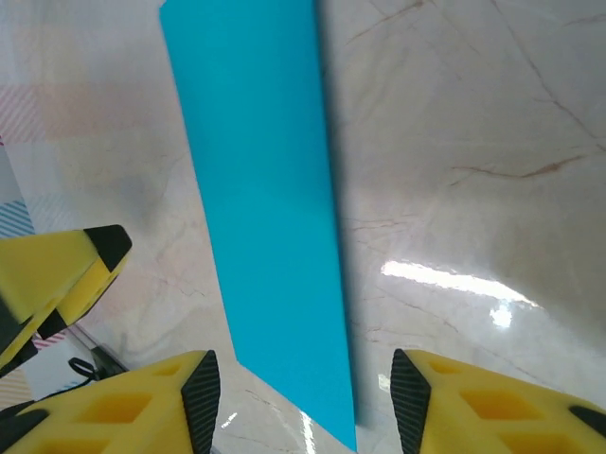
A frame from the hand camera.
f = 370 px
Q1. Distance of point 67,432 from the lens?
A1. 5.7 centimetres

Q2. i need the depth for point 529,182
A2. 9.2 centimetres

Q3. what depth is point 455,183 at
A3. 10.5 centimetres

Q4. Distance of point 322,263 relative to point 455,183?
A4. 6.0 centimetres

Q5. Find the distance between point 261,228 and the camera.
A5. 16.6 centimetres

